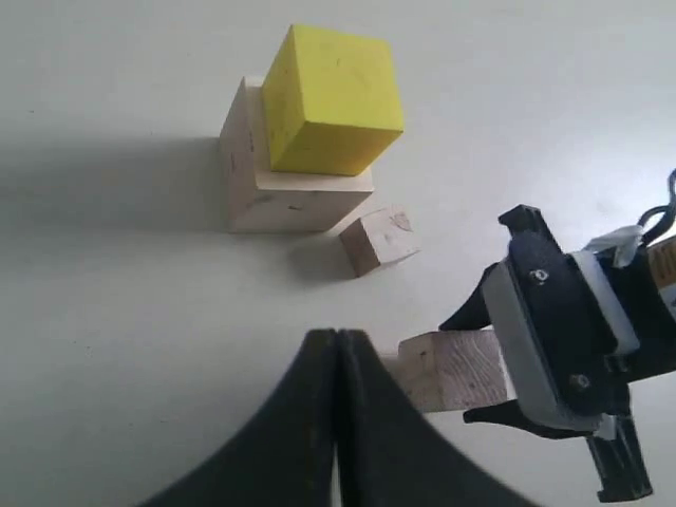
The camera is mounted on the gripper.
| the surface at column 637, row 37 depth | 68.3 cm |
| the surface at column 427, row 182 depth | 46.6 cm |
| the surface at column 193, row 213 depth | 37.2 cm |
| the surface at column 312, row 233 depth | 40.4 cm |
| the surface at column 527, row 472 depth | 40.6 cm |
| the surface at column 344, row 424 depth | 9.2 cm |
